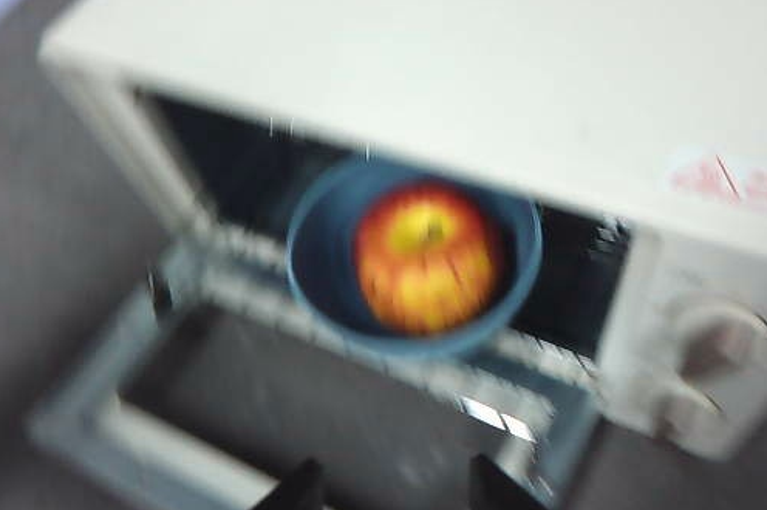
**Question:** Do you know how far the fingertips are from the apple at (427,246)? (Unit: cm) A rough figure will do.
**Answer:** 20 cm

**Question:** Do you know how far the fingertips are from the blue bowl at (330,210)? (Unit: cm) A rough figure will do.
**Answer:** 24 cm

**Question:** Do you know how far the fingertips are from the cream Toshiba oven at (674,98)? (Unit: cm) A rough figure will do.
**Answer:** 19 cm

